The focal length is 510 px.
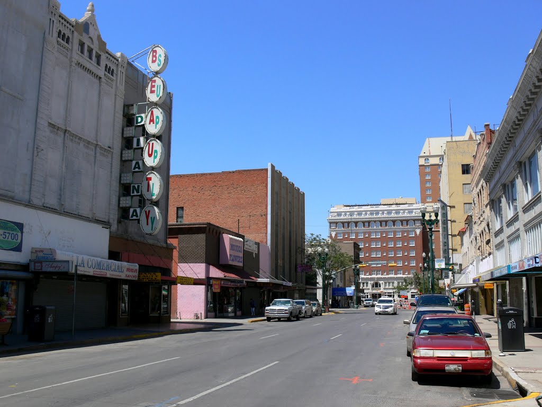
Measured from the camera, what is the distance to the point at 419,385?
10508 millimetres

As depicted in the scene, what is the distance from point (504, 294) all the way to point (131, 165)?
28783mm

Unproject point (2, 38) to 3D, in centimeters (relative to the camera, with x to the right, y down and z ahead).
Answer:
(-1122, -686, 2136)

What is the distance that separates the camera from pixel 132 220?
29.9 metres

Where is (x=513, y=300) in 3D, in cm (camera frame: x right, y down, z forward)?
(1587, 635, 3344)

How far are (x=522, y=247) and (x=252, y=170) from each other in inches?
1321

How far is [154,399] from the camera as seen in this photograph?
8812 mm

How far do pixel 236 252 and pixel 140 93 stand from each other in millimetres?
18234

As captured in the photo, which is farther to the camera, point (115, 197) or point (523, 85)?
point (115, 197)

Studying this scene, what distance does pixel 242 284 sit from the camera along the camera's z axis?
43.7m

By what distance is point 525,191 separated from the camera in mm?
26750

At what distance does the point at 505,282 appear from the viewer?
126 feet

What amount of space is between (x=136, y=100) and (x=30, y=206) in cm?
1158

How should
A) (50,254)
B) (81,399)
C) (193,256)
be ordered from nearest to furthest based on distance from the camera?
(81,399) → (50,254) → (193,256)

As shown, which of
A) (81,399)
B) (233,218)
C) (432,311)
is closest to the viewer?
(81,399)

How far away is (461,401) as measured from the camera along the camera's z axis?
8.86 m

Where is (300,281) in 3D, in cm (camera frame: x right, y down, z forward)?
(396, 1033, 6769)

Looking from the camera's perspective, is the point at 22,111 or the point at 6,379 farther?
the point at 22,111

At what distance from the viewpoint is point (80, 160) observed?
25922mm

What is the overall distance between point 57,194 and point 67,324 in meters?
6.34

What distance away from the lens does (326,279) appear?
2793 inches

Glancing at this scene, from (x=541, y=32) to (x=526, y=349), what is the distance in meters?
11.9

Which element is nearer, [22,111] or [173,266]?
[22,111]
